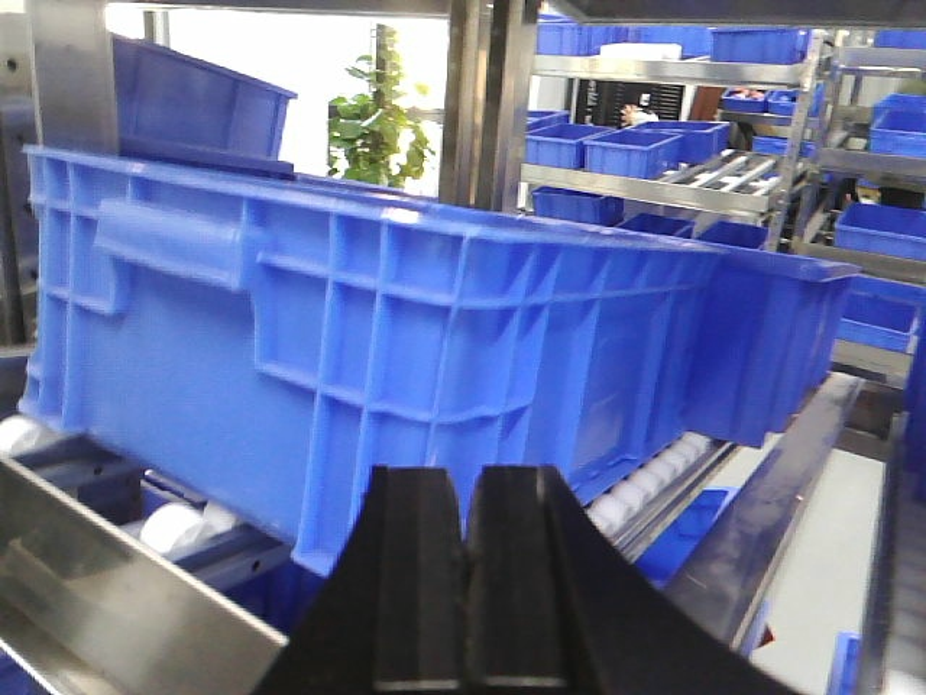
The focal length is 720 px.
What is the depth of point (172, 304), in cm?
37.6
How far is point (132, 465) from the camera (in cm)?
45.2
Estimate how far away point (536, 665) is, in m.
0.078
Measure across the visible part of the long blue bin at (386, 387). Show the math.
Real size ≈ 47.1 cm
Opposite edges: (39, 330), (677, 435)
Size in pixels = √((677 - 39)² + (435 - 330)²) = 647 px
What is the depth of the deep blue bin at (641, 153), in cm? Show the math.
Real size ≈ 37.5 cm
Opposite edges: (584, 146), (677, 158)
Size in pixels = √((677 - 584)² + (158 - 146)²) = 94 px
Distance = focal length × real size / size in pixels = 720 × 37.5 / 94 = 287.2 cm
